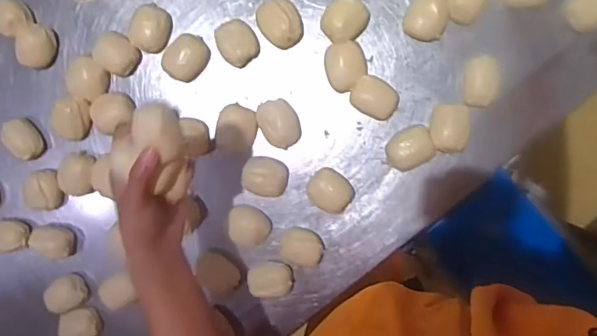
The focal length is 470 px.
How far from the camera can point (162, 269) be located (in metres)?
0.460

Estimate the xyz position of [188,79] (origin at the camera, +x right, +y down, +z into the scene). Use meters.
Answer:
(-0.143, -0.116, 0.617)

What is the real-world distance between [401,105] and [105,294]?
0.476 meters

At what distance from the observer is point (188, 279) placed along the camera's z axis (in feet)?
1.604

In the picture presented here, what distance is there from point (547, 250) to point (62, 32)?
73.8cm

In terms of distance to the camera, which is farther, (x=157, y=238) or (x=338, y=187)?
(x=338, y=187)

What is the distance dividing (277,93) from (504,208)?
37.8 centimetres

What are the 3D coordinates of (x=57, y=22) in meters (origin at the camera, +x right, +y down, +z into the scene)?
(-0.318, -0.192, 0.623)

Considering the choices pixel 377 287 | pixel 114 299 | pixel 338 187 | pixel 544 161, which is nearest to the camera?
pixel 377 287

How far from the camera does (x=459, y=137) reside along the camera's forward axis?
0.582m

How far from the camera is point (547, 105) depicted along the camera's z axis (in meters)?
0.592

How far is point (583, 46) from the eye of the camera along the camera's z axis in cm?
56.7

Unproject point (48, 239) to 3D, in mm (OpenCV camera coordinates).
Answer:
(-353, 101, 669)

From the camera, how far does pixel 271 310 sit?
65.0 cm

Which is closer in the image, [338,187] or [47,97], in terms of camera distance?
[338,187]

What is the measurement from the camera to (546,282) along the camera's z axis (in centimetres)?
68.4

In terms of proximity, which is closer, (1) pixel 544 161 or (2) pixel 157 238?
(2) pixel 157 238

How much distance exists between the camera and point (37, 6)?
0.621 meters

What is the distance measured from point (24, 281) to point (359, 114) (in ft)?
2.086

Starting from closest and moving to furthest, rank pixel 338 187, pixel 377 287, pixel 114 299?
pixel 377 287, pixel 338 187, pixel 114 299

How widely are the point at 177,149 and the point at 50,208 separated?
0.345 m

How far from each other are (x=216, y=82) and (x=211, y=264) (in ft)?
1.178

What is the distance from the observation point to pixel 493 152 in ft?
1.974
